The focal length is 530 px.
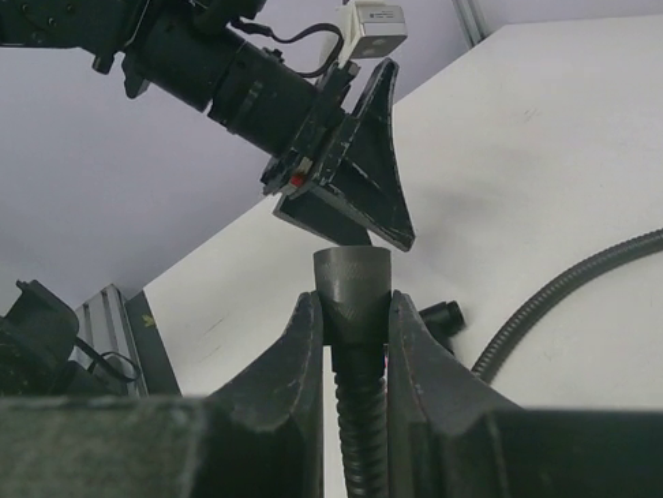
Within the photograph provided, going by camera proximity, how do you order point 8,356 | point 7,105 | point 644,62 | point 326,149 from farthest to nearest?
point 7,105 → point 644,62 → point 8,356 → point 326,149

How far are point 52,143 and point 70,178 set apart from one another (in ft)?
0.159

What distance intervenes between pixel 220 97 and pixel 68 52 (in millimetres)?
468

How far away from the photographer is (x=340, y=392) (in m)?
0.137

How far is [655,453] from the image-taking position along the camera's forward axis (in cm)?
3.1

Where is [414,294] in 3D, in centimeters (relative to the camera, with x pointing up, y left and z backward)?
(-3.8, -7.0, -44.6)

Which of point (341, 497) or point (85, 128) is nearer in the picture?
point (341, 497)

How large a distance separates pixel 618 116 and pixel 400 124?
12.26 inches

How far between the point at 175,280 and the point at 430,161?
14.19 inches

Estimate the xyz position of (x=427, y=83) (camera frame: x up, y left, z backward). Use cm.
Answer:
(25.7, -15.0, -81.6)

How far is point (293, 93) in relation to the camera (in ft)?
1.097

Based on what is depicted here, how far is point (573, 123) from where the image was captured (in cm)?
52.8

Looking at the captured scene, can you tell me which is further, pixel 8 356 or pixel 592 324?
pixel 8 356

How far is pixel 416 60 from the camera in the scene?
0.894 m

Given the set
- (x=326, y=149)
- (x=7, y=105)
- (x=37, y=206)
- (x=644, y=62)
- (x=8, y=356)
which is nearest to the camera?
(x=326, y=149)

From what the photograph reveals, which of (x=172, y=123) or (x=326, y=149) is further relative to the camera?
(x=172, y=123)

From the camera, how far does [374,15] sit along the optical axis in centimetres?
36.6

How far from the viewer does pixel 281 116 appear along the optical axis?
1.104ft

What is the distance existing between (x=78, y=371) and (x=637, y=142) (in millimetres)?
535

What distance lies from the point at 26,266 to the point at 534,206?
2.164 feet

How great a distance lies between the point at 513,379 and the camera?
0.333 metres

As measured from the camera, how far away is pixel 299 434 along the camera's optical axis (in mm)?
63

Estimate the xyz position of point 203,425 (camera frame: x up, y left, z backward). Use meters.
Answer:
(-0.012, 0.009, -0.039)
